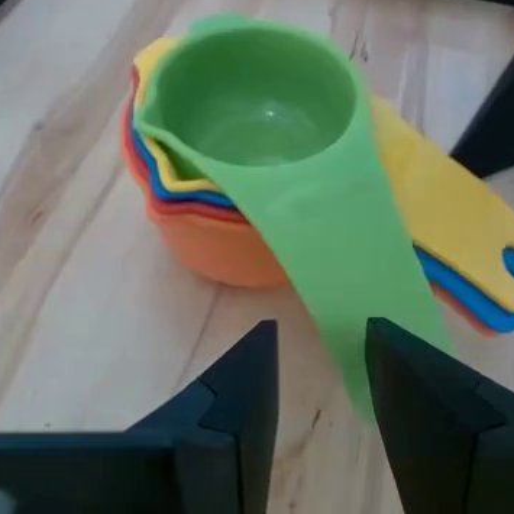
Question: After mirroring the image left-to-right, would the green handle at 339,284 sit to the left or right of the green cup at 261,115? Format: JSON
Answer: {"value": "left"}

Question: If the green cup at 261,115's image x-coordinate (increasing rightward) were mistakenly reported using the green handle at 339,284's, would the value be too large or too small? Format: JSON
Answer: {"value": "too large"}

